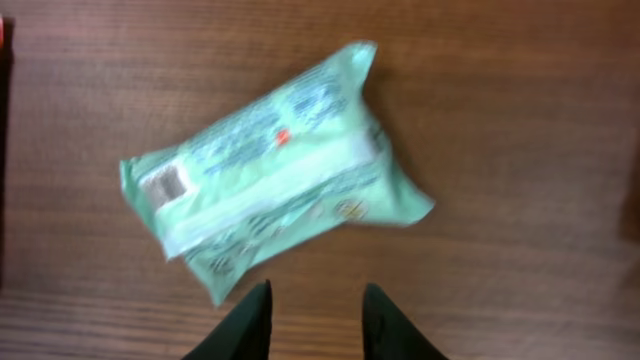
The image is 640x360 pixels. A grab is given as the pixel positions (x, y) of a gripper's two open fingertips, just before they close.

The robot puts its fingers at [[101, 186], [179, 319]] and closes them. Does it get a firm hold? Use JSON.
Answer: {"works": false, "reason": "misses"}

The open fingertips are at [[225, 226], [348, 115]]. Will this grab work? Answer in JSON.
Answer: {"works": false, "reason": "too_narrow"}

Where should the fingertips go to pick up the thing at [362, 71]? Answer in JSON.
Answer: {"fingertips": [[233, 95], [309, 262]]}

